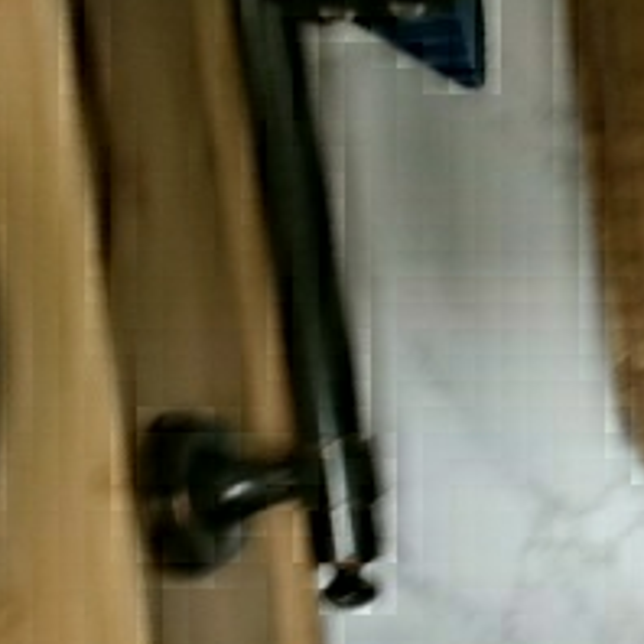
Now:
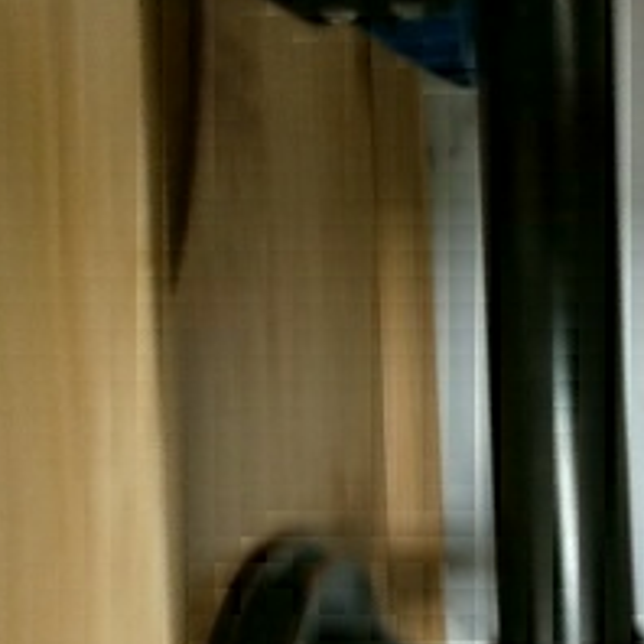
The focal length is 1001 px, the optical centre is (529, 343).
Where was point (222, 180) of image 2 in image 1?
[129, 228]
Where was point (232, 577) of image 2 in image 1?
[150, 426]
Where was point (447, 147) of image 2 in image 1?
hidden
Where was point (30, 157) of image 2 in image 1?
[37, 222]
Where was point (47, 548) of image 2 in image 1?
[58, 394]
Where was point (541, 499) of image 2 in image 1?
[306, 371]
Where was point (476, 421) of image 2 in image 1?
hidden
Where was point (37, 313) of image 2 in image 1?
[45, 290]
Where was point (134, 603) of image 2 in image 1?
[100, 413]
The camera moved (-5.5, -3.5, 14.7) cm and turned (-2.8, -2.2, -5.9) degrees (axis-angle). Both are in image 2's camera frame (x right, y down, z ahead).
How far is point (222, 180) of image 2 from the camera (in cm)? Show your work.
Match in image 1: (129, 228)
Lens distortion: small
Corrected for the turn = (129, 228) rotated by (2.8, 2.2, 5.9) degrees = (186, 142)
Shift in y = 142 − 180 = -38 px
Pixels from centre = 142 − 343 = -201 px
Depth = (focal length × move down − pixels from centre × move ahead) / shift = (1001 × (-3.5) − (-201) × 14.7) / (-38) = (-3503.5 − (-2954.7)) / (-38) = -548.8 / (-38) = 14.4 cm
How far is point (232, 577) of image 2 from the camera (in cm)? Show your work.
Match in image 1: (150, 426)
Lens distortion: small
Corrected for the turn = (150, 426) rotated by (2.8, 2.2, 5.9) degrees = (190, 339)
Shift in y = 339 − 577 = -238 px
Pixels from centre = 339 − 343 = -4 px
Depth = (focal length × move down − pixels from centre × move ahead) / shift = (1001 × (-3.5) − (-4) × 14.7) / (-238) = (-3503.5 − (-58.8)) / (-238) = -3444.7 / (-238) = 14.5 cm
